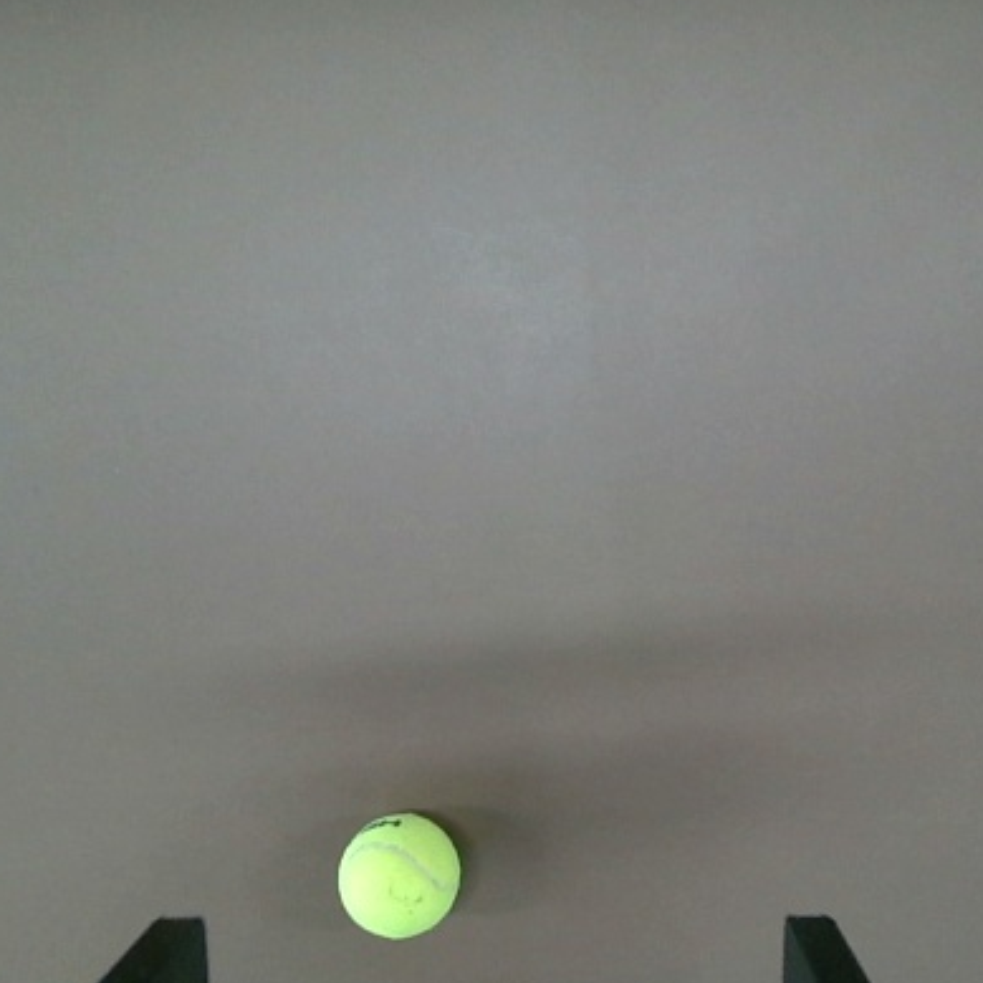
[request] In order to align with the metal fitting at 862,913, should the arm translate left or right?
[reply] No metal fitting in view.
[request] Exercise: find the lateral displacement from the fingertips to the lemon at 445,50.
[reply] Not found.
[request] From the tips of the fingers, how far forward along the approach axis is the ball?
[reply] 0.384 meters.
